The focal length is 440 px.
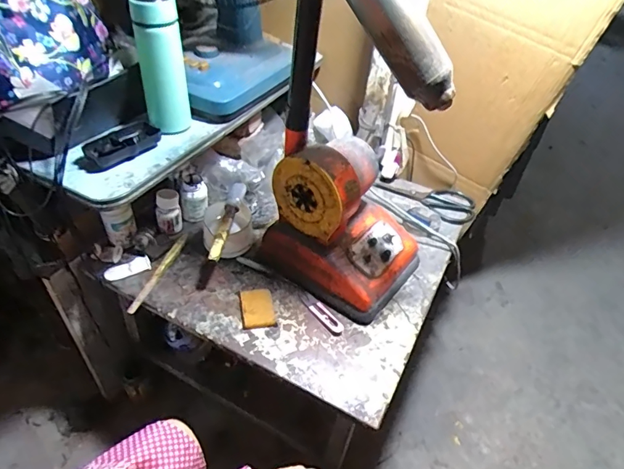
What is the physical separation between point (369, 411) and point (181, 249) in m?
0.42

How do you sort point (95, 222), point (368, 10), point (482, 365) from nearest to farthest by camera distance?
point (368, 10), point (95, 222), point (482, 365)

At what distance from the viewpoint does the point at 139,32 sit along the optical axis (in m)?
0.61

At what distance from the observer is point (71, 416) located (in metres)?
0.92

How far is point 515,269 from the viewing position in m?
1.37

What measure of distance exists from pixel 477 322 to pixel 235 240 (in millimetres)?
767

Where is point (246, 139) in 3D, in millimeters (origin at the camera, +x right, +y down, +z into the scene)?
(-130, -187, 865)

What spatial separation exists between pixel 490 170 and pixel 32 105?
838mm

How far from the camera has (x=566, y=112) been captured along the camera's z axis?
6.545 ft

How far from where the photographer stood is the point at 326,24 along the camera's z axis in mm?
904

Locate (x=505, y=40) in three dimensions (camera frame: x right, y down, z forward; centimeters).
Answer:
(35.0, -35.0, 79.0)

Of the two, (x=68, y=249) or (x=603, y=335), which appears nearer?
(x=68, y=249)

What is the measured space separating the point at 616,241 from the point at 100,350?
1.61m

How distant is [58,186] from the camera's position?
1.973 feet

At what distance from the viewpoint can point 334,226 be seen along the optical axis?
0.66 m

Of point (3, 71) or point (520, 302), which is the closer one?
point (3, 71)

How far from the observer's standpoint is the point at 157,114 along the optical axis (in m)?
0.73

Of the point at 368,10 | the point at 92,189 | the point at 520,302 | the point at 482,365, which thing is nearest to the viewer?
the point at 368,10

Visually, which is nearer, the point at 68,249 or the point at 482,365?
the point at 68,249

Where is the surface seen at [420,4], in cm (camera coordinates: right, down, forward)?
(19.8, -41.8, 79.7)

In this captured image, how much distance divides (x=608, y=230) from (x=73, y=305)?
5.491 feet

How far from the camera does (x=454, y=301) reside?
4.040ft

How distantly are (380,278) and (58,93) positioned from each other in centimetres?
52.3
